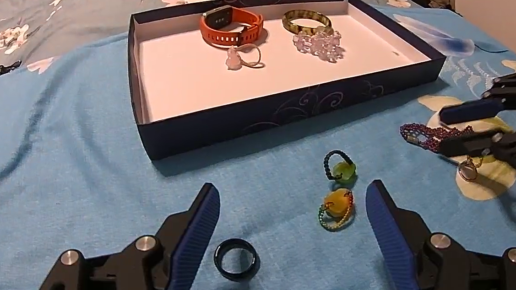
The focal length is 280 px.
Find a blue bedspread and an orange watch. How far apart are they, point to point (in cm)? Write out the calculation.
Blue bedspread: pixel (56, 173), depth ≈ 14.1 cm
Orange watch: pixel (219, 18), depth ≈ 29.9 cm
Difference across the image ≈ 17.0 cm
Depth difference = 29.9 - 14.1 = 15.8 cm
Total distance = √(difference across the image² + depth difference²) = √(17.0² + 15.8²) = 23.2 cm
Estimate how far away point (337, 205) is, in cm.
15.3
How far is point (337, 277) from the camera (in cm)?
12.8
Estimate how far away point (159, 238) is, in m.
0.076
